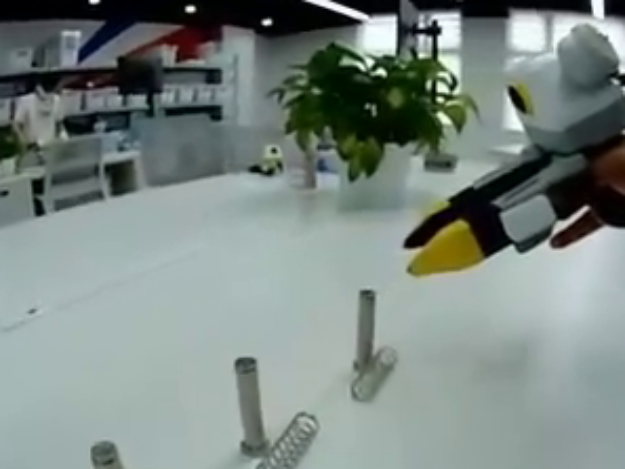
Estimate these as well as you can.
Q1. What distance separates pixel (468, 232) from the camera? Measure in centimetres. Just the number.
A1. 26.8

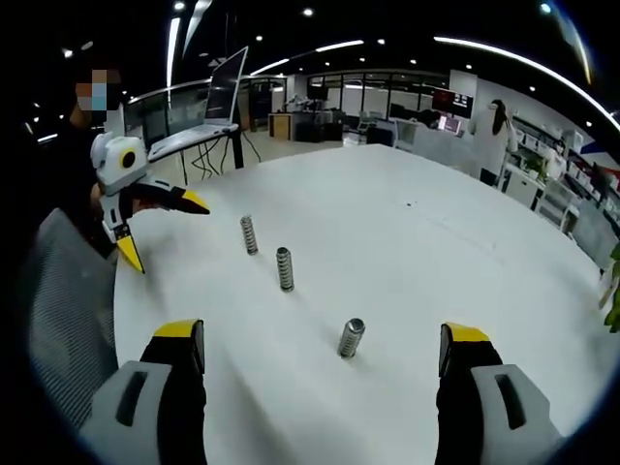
Q2. What distance separates pixel (154, 280) from the camera? Measure in centimetres. Just the number.
A2. 22.8

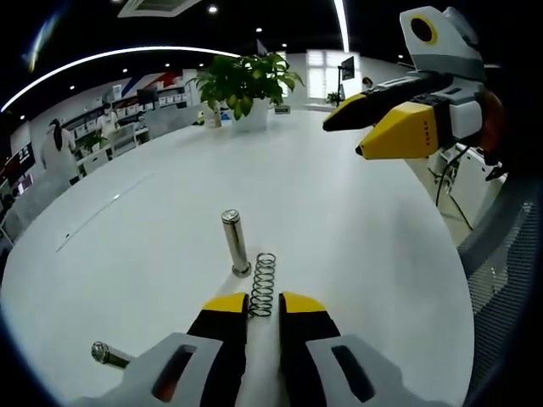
Q3. What distance separates pixel (133, 253) from the camera? Measure in centimetres. Just the number.
A3. 15.5

